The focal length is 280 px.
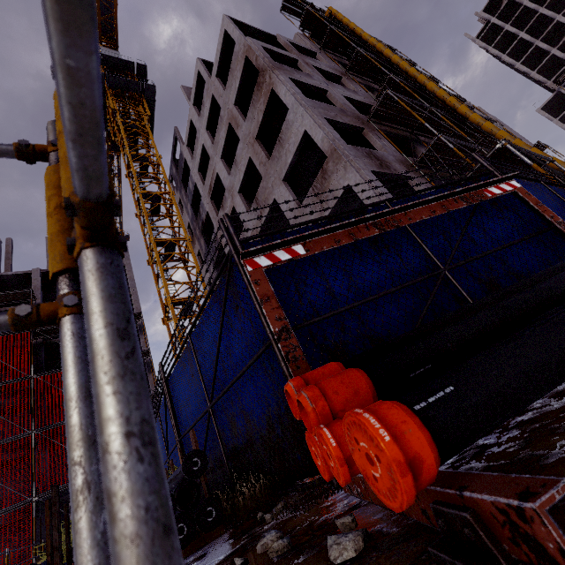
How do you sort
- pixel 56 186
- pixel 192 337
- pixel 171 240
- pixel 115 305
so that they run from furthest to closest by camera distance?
1. pixel 171 240
2. pixel 192 337
3. pixel 56 186
4. pixel 115 305

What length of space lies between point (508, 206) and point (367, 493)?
13.9 ft

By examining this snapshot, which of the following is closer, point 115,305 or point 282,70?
point 115,305

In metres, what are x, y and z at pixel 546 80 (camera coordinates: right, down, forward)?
(52.76, -40.39, 56.56)

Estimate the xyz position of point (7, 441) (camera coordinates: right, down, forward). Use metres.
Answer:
(-17.99, 10.43, 18.48)

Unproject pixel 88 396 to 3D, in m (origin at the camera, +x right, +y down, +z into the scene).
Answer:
(-0.31, 0.18, 0.45)

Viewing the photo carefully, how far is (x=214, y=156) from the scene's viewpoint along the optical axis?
22750 mm

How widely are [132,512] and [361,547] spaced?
1.26 meters

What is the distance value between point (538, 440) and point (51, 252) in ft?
5.94

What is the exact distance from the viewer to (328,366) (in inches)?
74.4

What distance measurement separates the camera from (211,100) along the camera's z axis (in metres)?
21.9

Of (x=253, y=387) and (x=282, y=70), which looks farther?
(x=282, y=70)

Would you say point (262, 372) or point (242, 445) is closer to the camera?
point (262, 372)

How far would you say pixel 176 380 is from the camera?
17.0ft

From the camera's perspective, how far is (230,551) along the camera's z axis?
6.01 ft

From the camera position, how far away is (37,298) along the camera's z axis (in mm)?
26156

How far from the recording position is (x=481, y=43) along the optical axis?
64500 millimetres

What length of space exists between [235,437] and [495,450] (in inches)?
113

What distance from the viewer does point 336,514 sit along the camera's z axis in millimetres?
1528

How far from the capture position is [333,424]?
1.40 meters

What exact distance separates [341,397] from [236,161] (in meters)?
20.5

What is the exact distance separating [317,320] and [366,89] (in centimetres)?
2444

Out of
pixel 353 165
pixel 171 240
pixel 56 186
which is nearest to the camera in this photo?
pixel 56 186
